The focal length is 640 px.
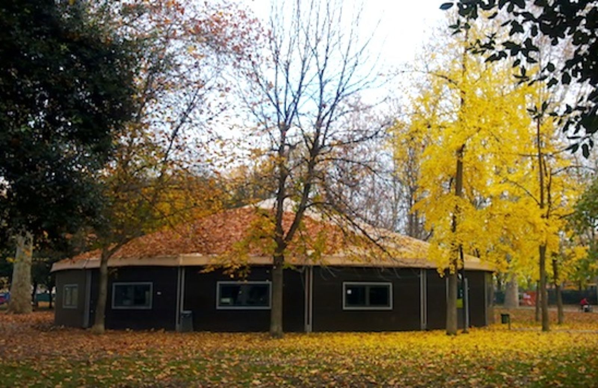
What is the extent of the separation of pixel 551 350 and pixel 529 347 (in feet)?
4.96

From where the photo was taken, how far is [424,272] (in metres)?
27.0

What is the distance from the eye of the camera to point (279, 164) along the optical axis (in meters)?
20.8

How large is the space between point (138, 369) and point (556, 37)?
369 inches

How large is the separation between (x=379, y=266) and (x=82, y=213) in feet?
53.8

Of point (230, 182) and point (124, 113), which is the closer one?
point (124, 113)

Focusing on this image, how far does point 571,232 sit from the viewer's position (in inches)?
989

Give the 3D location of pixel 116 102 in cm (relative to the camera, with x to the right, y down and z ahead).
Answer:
(-346, -173, 1202)

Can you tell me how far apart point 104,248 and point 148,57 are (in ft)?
37.3

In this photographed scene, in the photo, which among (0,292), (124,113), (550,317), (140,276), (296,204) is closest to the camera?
(124,113)

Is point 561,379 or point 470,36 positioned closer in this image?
point 561,379

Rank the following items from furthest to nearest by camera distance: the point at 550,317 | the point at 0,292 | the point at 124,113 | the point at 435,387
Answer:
the point at 0,292
the point at 550,317
the point at 124,113
the point at 435,387

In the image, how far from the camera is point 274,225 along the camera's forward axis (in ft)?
71.4

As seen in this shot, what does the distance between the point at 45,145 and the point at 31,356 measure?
21.8ft

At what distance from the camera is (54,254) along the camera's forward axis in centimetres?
2816

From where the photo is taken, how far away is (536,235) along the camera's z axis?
24.8m

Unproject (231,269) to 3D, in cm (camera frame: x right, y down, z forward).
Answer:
(-236, 266, 2236)

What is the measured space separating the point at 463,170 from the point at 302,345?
31.4ft

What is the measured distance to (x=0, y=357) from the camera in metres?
14.3

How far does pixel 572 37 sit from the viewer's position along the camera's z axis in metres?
8.06

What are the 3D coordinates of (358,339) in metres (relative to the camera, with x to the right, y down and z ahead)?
(2.08, 5.04, 22.06)

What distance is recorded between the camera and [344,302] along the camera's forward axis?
25859 millimetres
